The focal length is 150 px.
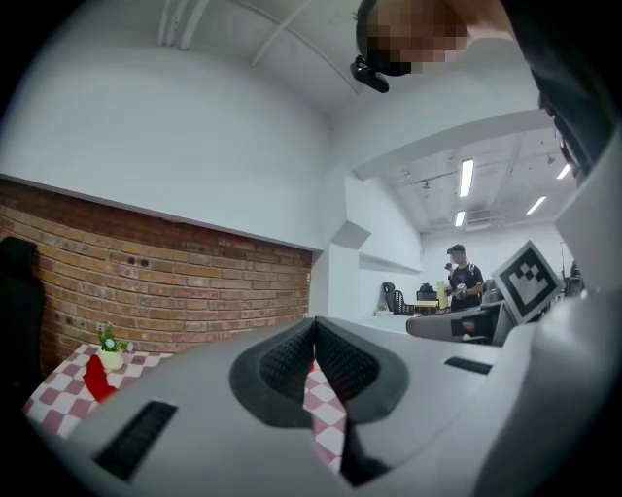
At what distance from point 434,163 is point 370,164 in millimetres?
1948

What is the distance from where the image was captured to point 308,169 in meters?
1.10

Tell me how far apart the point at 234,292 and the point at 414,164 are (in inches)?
118.73

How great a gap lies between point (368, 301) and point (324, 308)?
106.9 cm

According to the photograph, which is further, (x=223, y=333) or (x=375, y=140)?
(x=375, y=140)

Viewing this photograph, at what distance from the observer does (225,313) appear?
70.9cm

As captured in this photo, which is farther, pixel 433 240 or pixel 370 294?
pixel 433 240

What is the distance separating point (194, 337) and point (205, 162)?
90.1cm

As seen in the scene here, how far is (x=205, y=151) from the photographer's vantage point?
58.2 cm

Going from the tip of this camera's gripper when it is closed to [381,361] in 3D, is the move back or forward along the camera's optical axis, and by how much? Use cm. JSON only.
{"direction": "back", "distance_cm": 5.9}

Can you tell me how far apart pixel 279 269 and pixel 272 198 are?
470 millimetres

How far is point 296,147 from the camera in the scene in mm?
1043

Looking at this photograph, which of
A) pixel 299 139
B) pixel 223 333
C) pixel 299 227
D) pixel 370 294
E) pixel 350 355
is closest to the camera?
pixel 350 355

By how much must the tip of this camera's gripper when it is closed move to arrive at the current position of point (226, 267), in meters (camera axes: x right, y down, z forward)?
(-0.483, 0.055, 0.642)

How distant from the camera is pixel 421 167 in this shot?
201.5 centimetres

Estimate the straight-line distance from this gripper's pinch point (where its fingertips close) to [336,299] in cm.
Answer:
102.0

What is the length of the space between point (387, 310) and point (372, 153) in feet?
5.72

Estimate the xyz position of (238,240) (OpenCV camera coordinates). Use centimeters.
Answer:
(-43.4, -4.7, 81.7)

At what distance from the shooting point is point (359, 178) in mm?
1241

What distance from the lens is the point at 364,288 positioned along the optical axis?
5.802 ft

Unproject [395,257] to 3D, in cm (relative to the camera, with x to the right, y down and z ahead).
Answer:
(139.8, 16.3, 226.8)

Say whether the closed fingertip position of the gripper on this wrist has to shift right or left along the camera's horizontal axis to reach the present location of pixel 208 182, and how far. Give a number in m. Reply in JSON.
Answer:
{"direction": "left", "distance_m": 0.514}

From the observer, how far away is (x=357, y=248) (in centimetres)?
132.4

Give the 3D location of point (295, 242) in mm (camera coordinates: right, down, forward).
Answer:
(-102, -38, 939)

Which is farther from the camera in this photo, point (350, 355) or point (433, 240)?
point (433, 240)

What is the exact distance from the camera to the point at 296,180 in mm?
1002

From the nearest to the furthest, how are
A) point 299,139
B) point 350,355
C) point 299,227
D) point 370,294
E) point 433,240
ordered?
point 350,355 → point 299,227 → point 299,139 → point 370,294 → point 433,240
